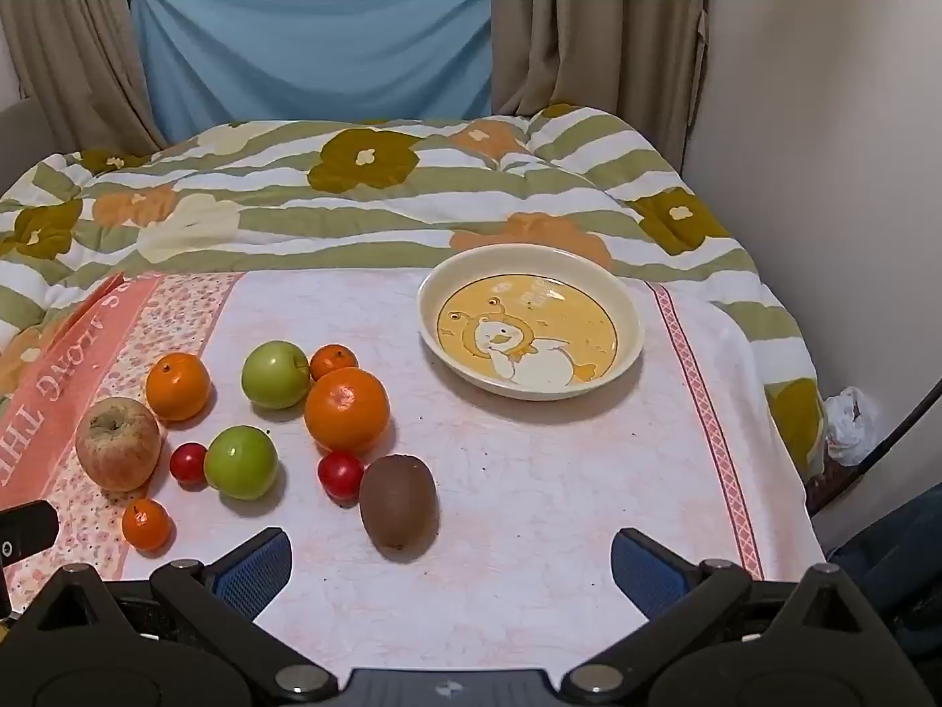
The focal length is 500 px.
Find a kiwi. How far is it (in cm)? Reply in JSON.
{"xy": [398, 506], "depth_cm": 30.5}
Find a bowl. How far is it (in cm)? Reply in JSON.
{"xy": [531, 321], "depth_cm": 44.9}
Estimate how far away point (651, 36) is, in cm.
104.0
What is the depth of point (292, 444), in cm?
37.0
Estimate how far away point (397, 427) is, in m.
0.380
